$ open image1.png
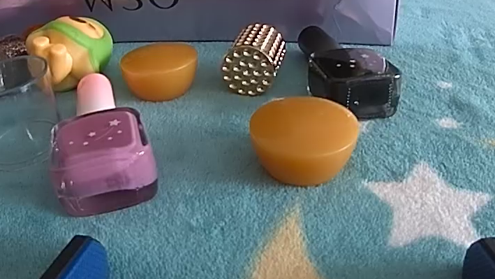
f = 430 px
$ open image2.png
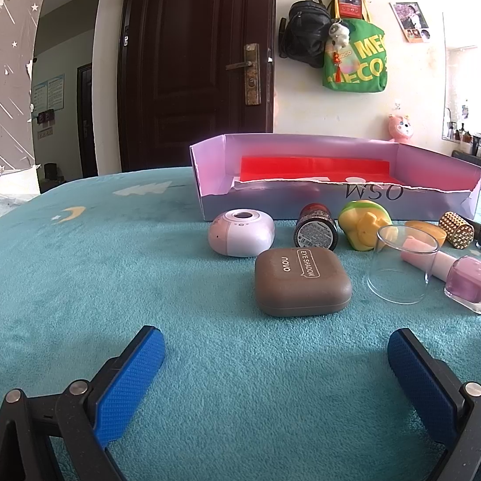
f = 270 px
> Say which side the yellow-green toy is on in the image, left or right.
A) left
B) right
B
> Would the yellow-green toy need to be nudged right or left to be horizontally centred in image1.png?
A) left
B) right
B
